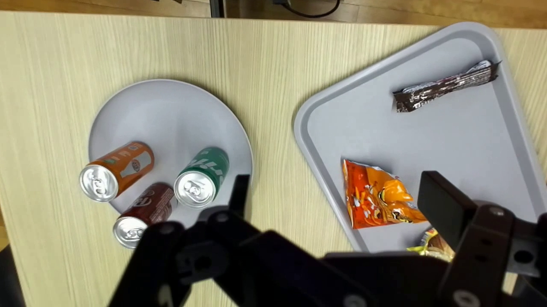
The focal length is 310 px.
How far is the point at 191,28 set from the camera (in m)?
0.448

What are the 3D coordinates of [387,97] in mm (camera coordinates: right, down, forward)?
(168, -82, 458)

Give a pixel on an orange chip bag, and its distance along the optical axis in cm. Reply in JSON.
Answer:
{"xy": [377, 196], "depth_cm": 44.3}

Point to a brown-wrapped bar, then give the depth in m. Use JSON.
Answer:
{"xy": [444, 86], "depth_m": 0.416}

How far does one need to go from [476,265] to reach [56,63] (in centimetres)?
57.2

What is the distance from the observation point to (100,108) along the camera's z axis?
1.555 ft

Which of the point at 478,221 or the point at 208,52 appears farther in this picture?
the point at 208,52

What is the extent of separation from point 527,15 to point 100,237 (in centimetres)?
140.1

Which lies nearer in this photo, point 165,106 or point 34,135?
point 165,106

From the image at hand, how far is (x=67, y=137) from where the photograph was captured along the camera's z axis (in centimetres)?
50.9

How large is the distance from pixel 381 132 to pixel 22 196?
2.013 ft

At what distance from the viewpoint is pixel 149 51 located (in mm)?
462

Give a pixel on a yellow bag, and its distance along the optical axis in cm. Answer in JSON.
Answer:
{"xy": [436, 247], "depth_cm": 50.0}

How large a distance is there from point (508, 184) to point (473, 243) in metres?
0.508

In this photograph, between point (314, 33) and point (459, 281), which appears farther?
point (314, 33)

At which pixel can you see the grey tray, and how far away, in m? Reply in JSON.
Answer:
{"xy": [365, 125], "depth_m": 0.474}

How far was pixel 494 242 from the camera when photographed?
3.48 inches

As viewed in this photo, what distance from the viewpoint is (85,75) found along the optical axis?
0.478 metres

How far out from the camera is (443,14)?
1.058 m

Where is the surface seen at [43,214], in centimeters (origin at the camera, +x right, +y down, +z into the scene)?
(-40.5, 10.8, 55.8)

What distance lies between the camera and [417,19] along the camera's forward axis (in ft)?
3.508
